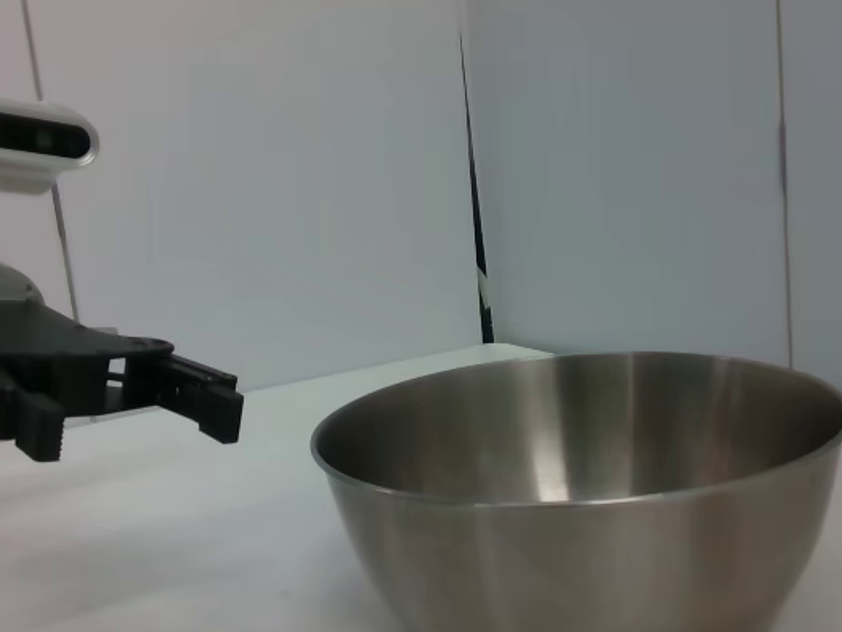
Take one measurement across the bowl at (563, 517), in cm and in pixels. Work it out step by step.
Physical size: about 19.8 cm
Edge pixels: (346, 526), (825, 510)
Apparent size = sqrt((825 - 346)^2 + (526 - 510)^2) = 479 px
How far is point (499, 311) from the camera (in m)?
1.091
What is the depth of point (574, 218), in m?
0.925
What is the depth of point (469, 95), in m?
1.045
